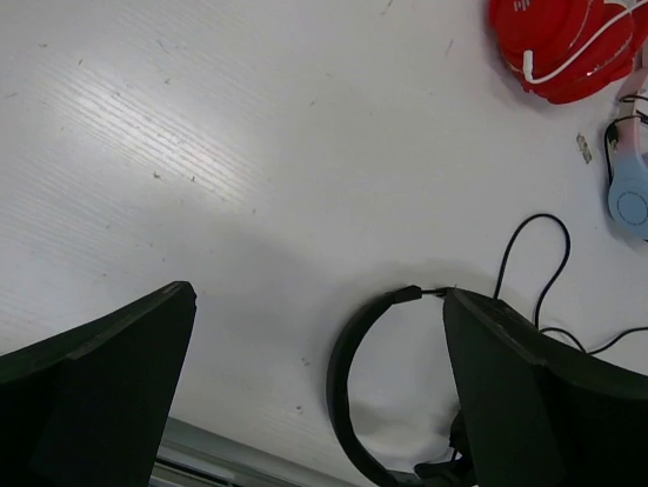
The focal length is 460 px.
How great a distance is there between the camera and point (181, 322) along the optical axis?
0.14 metres

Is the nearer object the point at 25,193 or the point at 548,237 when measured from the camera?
the point at 25,193

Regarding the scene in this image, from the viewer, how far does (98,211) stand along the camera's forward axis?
33.2 centimetres

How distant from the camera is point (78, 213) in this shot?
329 mm

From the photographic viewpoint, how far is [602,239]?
18.29 inches

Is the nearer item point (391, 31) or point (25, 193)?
point (25, 193)

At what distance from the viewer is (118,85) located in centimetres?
32.6

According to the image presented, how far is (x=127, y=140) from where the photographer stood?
332 mm

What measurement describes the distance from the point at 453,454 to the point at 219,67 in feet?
1.28

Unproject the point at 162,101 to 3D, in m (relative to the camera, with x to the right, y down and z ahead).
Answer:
(-0.116, -0.103, 0.336)

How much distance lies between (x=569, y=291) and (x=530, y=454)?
433 mm

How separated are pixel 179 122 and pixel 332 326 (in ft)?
0.66

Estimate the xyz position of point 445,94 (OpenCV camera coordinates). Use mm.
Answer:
(105, -129, 398)

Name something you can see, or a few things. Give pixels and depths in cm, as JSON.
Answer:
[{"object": "red headphones", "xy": [559, 9], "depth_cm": 33.8}]

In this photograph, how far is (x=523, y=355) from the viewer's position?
8.5 centimetres

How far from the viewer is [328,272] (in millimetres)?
386

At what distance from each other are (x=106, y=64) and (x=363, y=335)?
28.0 centimetres
